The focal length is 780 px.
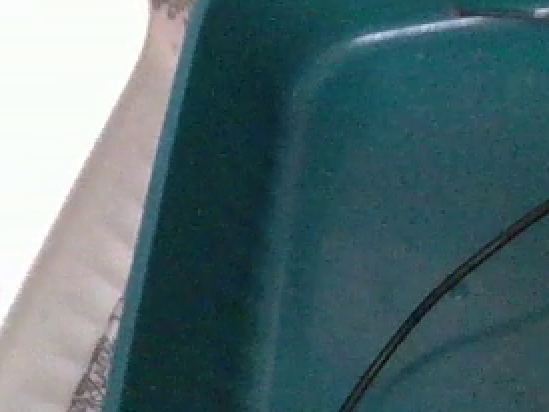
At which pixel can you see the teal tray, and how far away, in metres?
(208, 315), 0.250 metres

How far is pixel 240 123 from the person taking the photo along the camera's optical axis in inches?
10.99

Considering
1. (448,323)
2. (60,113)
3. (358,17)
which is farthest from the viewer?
(60,113)

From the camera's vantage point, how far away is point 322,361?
0.260 metres

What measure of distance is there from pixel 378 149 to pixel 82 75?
0.505 feet

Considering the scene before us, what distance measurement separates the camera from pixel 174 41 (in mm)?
362

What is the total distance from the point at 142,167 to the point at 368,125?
0.282 feet

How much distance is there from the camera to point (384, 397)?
0.247m

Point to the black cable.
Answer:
(526, 223)

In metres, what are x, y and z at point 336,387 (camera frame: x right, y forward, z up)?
(0.020, 0.255, -0.059)

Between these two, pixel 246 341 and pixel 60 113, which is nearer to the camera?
pixel 246 341

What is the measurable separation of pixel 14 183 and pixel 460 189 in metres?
0.203

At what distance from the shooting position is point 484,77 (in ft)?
0.928

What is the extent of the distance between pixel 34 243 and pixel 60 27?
14.1 centimetres

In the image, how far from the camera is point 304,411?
0.836 ft

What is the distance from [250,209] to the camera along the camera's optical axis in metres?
0.279

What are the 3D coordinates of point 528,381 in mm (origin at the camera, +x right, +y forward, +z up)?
(76, 232, -52)

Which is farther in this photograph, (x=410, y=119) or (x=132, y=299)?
(x=410, y=119)

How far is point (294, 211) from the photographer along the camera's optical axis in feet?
0.951
